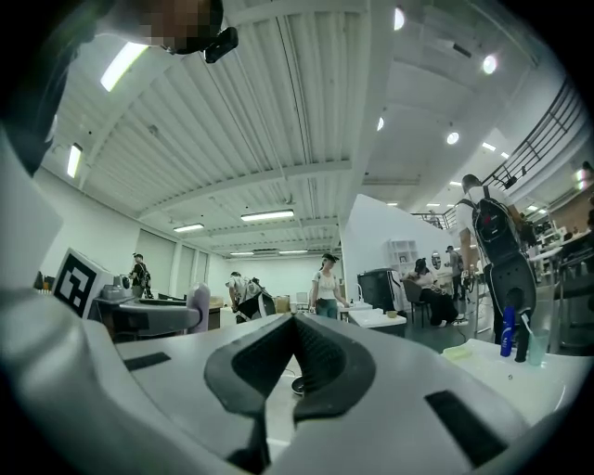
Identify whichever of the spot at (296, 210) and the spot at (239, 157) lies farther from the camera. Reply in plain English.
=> The spot at (296, 210) is deeper.
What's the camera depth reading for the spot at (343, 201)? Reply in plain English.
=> I'd say 2.51m.
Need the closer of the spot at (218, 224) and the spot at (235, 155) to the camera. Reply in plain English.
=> The spot at (235, 155) is in front.
